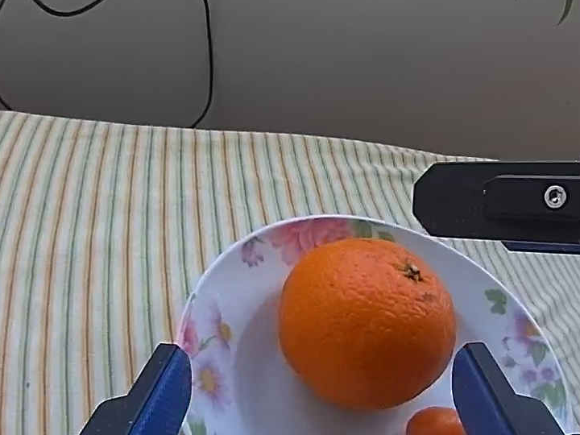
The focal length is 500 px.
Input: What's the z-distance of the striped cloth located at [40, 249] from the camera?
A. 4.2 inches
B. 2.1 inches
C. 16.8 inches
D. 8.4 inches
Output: D. 8.4 inches
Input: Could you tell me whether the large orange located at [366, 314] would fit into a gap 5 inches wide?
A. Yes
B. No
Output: A. Yes
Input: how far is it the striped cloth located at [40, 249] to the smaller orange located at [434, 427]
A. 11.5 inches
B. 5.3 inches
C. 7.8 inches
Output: C. 7.8 inches
